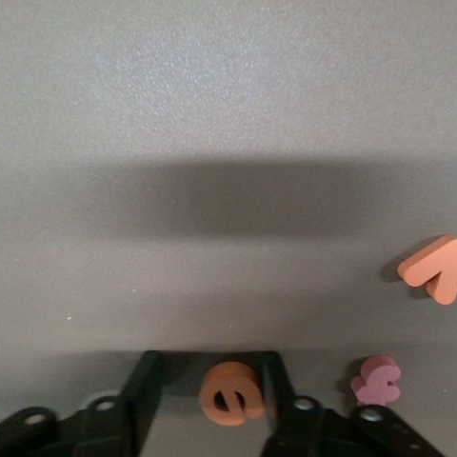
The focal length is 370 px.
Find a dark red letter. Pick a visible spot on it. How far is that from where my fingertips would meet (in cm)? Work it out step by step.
Where the fingertips would meet: at (211, 372), depth ~ 16.4 cm
Dark red letter: at (376, 379), depth ~ 14.7 cm
Ahead = object depth - fingertip depth = 14.7 - 16.4 = -1.7 cm
Right of the fingertips ~ 6.7 cm
Down from the fingertips ~ -0.4 cm
Distance = sqrt(ahead**2 + right**2 + down**2) = sqrt((-1.7)**2 + 6.7**2 + (-0.4)**2) = 6.9 cm
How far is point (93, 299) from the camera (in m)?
0.15
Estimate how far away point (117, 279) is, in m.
0.14
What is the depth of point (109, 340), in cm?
15.1
